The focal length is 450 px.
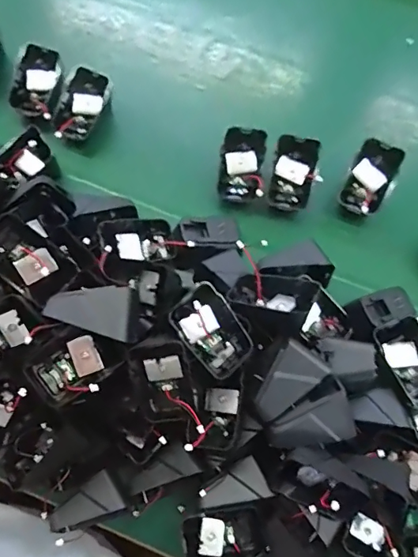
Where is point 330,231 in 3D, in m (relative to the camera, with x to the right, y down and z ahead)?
(0.122, -0.043, 0.488)

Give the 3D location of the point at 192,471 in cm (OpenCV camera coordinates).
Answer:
(-1.4, 15.6, 34.4)

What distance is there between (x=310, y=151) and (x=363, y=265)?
126 mm

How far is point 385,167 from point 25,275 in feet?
1.175

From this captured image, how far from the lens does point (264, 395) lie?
1.118ft

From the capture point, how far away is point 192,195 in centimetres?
56.7

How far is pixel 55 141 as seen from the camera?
1.641 feet

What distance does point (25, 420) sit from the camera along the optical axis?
34.3cm

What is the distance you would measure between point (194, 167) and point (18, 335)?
31.1 centimetres

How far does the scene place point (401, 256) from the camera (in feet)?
1.611

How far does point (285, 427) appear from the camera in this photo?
0.337 m

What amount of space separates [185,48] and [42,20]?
0.875 ft

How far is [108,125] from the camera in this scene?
512mm

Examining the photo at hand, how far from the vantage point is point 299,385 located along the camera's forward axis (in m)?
0.342

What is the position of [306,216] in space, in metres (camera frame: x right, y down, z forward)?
(0.096, -0.058, 0.481)

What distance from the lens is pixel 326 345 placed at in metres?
0.377
